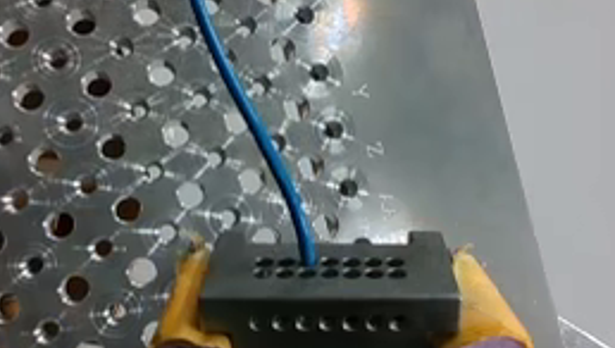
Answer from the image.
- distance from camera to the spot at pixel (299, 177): 23.5 cm
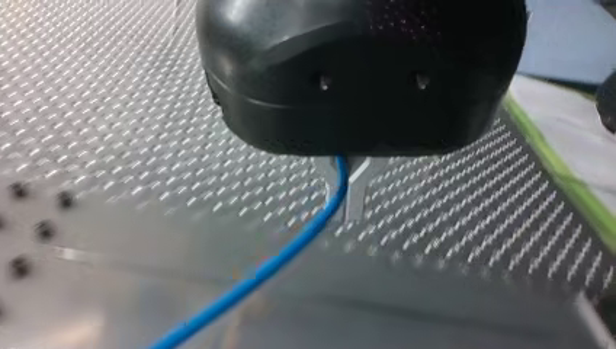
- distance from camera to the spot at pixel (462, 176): 49.4 cm
